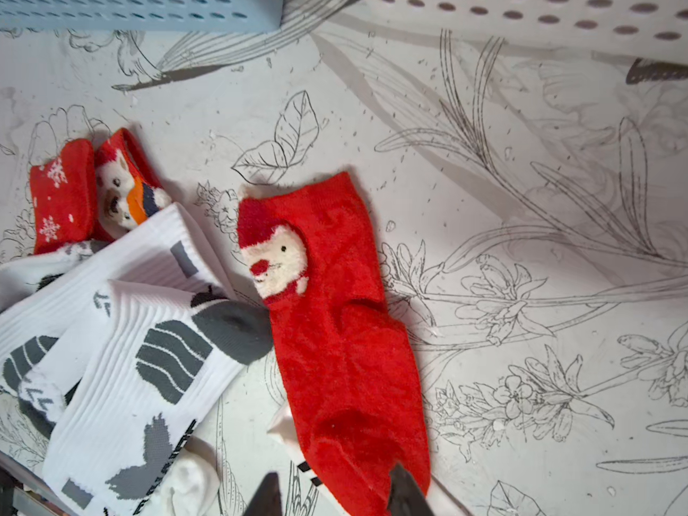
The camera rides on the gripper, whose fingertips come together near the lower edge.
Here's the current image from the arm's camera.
the soft red sock at (63, 191) L/R of the fingertips - left
the white basket at (615, 19) L/R of the fingertips - right
finger-to-red Santa-face sock at (346, 361) gap - 12 cm
TCP approach distance the soft red sock at (63, 191) - 19 cm
the white basket at (615, 19) distance along gripper axis - 11 cm
Own-frame vertical gripper shift toward the soft red sock at (63, 191) - up
